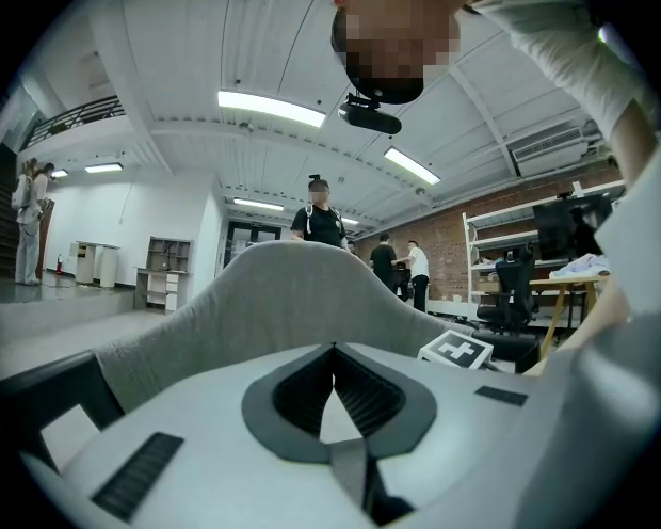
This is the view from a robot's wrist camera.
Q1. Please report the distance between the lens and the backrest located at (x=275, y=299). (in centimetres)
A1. 27 cm

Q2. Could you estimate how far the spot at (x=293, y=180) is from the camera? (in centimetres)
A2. 333 cm

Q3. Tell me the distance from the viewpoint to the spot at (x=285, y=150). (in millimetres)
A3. 2412 mm

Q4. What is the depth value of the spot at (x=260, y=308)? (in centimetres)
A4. 25 cm

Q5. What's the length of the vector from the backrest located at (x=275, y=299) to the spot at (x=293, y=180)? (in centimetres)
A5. 371 cm

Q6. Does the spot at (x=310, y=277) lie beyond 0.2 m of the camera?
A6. yes

